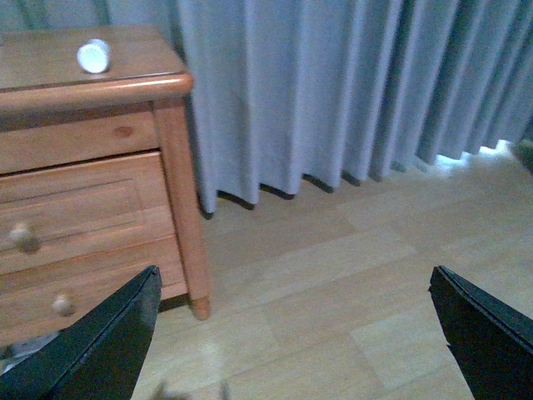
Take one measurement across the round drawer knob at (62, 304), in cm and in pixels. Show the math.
Actual size ≈ 3.6 cm
Edge pixels: (54, 300), (74, 310)
Size in pixels = sqrt((74 - 54)^2 + (310 - 300)^2) = 22 px
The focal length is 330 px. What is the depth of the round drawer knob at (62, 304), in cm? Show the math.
Distance from the camera = focal length * actual size / size in pixels = 330 * 3.6 / 22 = 54.0 cm
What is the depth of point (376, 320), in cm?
70.8
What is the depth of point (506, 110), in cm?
110.9
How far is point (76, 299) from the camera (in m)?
0.53
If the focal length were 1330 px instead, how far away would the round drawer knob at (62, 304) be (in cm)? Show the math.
Distance from the camera = focal length * actual size / size in pixels = 1330 * 3.6 / 22 = 217.6 cm
